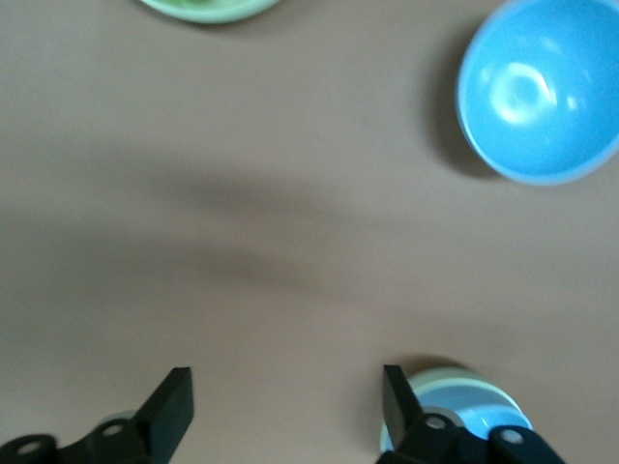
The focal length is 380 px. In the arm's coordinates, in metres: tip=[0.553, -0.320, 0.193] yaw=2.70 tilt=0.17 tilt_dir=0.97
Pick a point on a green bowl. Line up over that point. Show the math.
Green bowl: at (447, 380)
Where the gripper would land: (306, 249)
Gap right in the image ≈ 0.127 m
Gap up in the image ≈ -0.115 m
Image right, in the arm's axes = (cos(yaw), sin(yaw)) = (cos(2.70), sin(2.70)) = (-0.904, 0.427)
Image up, in the arm's axes = (-sin(yaw), cos(yaw)) = (-0.427, -0.904)
Move = gap right × image right + gap up × image up = 0.127 × (-0.904, 0.427) + (-0.115) × (-0.427, -0.904) = (-0.066, 0.158) m
Target = tip + move = (0.553, -0.320) + (-0.066, 0.158) = (0.487, -0.162) m
Length of the move = √((-0.066)² + 0.158²) = 0.171 m
Lined up already (within 0.02 m)? 0.171 ≥ 0.02, so no
